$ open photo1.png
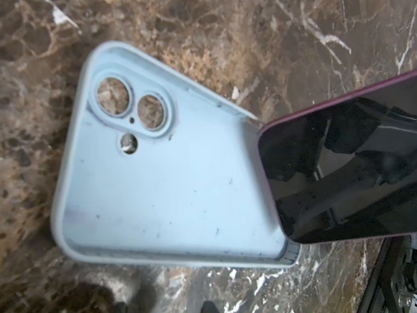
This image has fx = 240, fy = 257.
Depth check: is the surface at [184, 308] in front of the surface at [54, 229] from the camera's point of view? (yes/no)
No
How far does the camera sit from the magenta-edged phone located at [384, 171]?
About 12.7 centimeters
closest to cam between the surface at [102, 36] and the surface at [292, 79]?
The surface at [102, 36]
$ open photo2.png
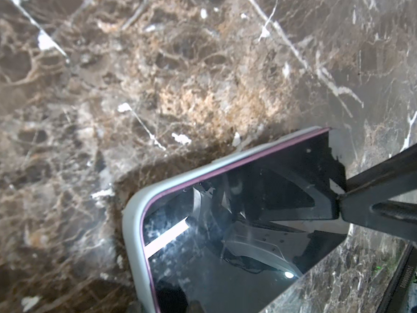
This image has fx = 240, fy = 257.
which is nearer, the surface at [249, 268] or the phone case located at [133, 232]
The phone case located at [133, 232]
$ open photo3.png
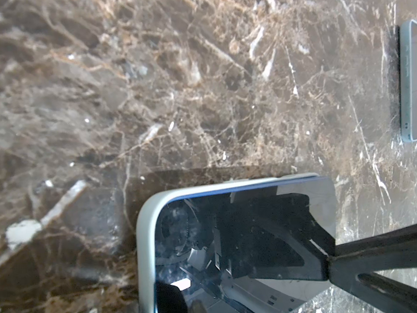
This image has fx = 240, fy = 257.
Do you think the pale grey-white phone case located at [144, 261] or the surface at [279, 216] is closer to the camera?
The pale grey-white phone case located at [144, 261]
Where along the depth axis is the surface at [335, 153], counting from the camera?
About 23.5 centimeters
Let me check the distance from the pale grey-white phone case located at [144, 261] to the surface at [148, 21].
About 9.1 centimeters
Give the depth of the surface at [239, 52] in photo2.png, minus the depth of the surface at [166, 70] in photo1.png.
2.8 centimeters
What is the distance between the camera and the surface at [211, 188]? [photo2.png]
About 10.3 centimeters
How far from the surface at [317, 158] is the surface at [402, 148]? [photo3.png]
About 25.9 centimeters
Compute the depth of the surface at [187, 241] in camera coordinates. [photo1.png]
About 11.3 centimeters
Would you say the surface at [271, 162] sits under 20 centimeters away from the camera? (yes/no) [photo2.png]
Yes
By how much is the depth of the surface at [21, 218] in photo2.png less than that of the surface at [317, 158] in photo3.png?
14.5 centimeters
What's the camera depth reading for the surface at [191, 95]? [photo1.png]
About 12.2 centimeters
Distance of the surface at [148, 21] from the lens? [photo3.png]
About 10.4 centimeters
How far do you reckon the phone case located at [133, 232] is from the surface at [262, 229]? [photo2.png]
About 6.8 centimeters
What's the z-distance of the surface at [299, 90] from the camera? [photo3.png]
About 19.3 centimeters
